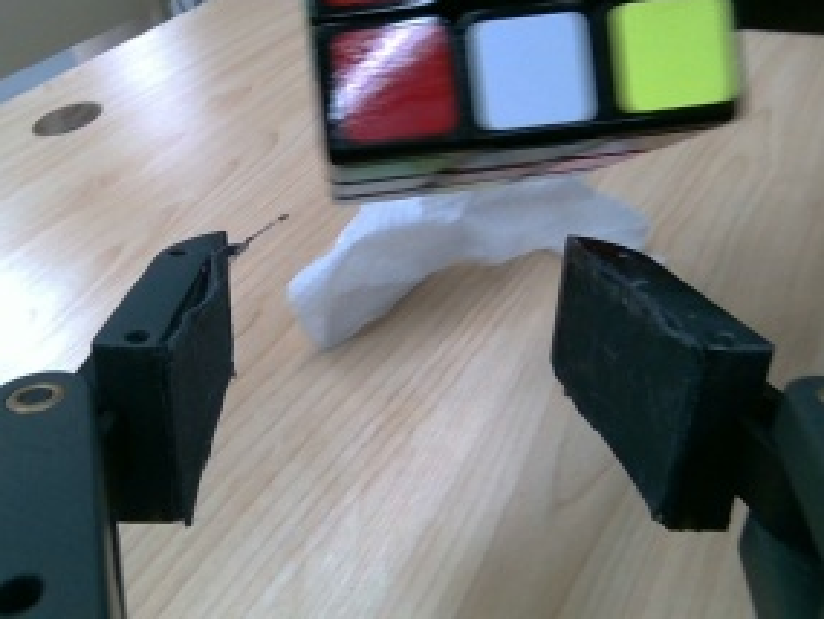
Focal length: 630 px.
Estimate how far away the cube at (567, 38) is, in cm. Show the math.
True span: about 5.3 cm
Edge pixels: (316, 64), (733, 21)
Span in the image = sqrt((733 - 316)^2 + (64 - 21)^2) = 419 px
Depth = focal length * true span / span in the image = 630 * 5.3 / 419 = 8.0 cm
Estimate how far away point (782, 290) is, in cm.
21.8
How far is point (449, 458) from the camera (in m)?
0.188
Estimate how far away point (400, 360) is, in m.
0.221
